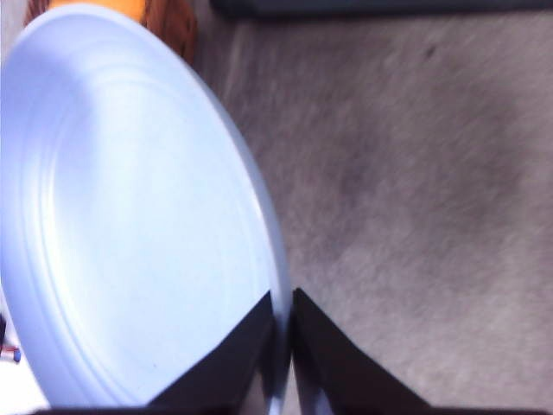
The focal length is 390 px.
> Based on this photo, what's the distance between the surface at <372, 374> and the surface at <490, 20> in inches?
7.6 in.
> What's the camera's distance to the surface at <110, 105> in inches?
6.4 in.
> Which is further off, the surface at <247, 163> or the surface at <372, 374>?
The surface at <247, 163>.
> the camera and the surface at <462, 400> less than 6 in apart?
No.
> From this vantage point, how far off is the surface at <93, 108> in inches?
6.7 in.
